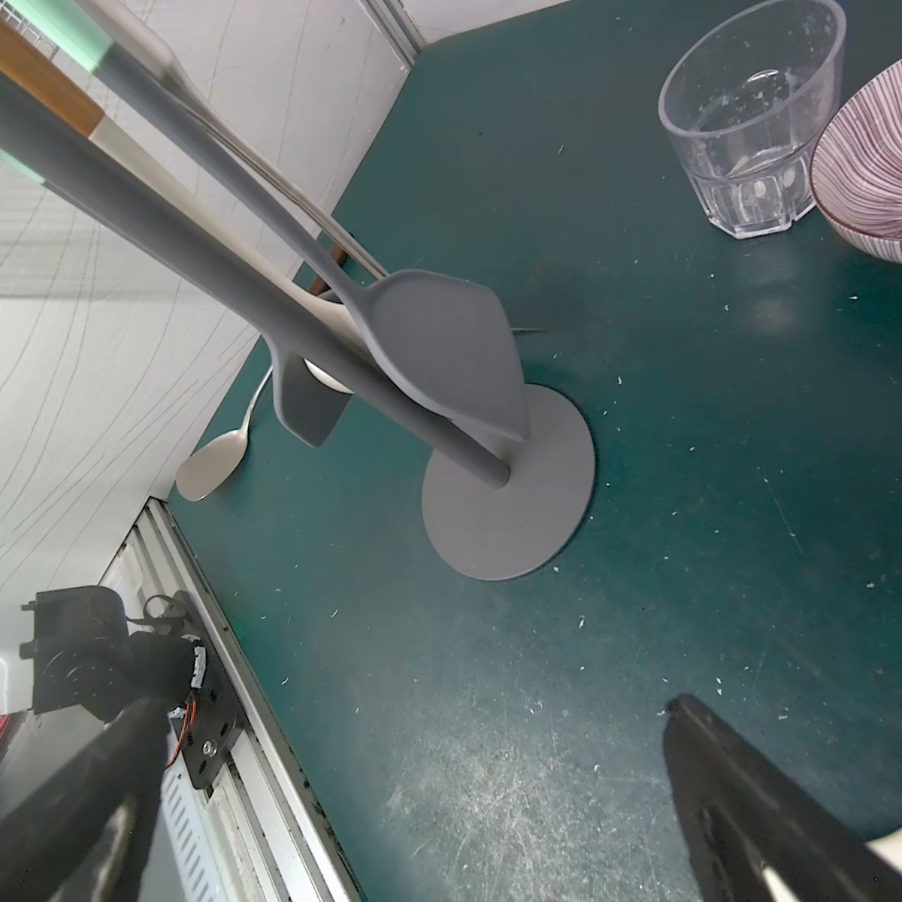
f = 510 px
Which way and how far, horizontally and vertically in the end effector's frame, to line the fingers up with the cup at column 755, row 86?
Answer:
20.1cm right and 12.9cm up
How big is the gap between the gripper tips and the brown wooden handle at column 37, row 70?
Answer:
approx 21.5cm
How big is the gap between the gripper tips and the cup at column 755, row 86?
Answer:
approx 38.0cm
